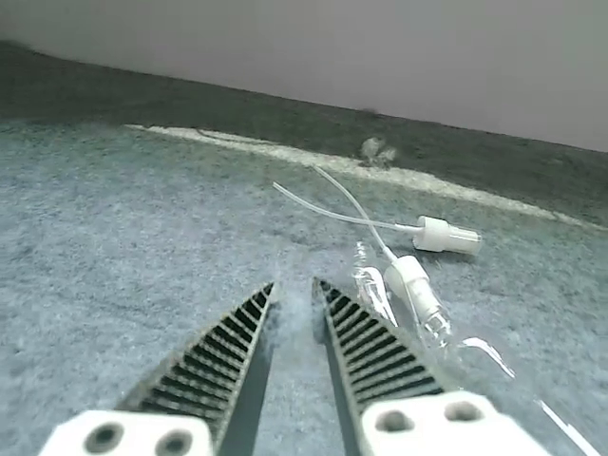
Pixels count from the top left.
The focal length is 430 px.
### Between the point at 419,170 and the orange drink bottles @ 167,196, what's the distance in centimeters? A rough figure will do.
not in this picture

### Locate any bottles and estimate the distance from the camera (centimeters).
371,286, 27 centimetres

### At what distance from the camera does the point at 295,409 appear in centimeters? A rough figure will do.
21 centimetres

